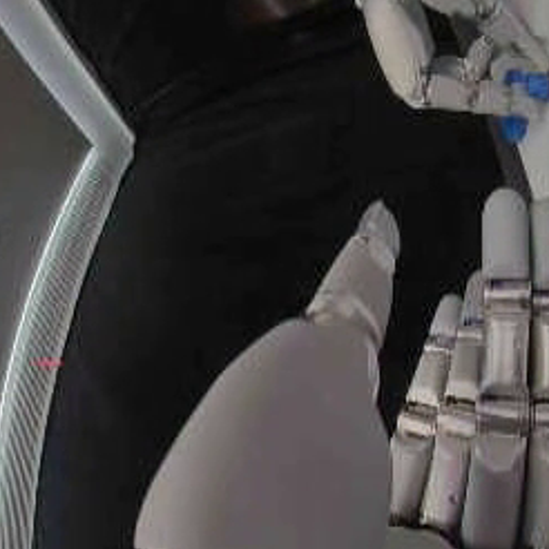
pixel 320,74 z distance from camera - 135 centimeters
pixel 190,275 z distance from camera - 116 centimeters
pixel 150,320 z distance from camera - 117 centimeters
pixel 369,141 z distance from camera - 102 centimeters
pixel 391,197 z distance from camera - 87 centimeters
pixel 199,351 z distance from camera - 99 centimeters
